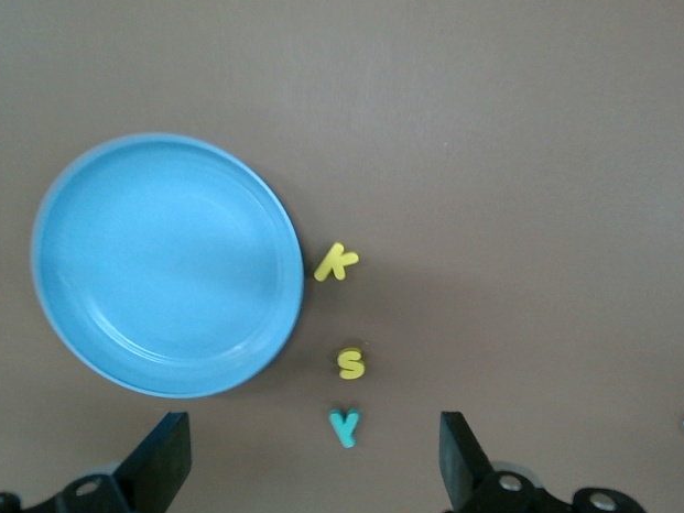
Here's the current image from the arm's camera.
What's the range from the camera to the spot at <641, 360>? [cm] 35.0 cm
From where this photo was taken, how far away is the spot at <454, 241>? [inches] 13.1 in
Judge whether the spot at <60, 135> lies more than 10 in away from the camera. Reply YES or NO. YES
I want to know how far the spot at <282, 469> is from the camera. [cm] 37.0 cm
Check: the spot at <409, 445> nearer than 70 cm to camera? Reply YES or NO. YES
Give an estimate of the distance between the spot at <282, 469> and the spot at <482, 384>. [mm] 188 mm
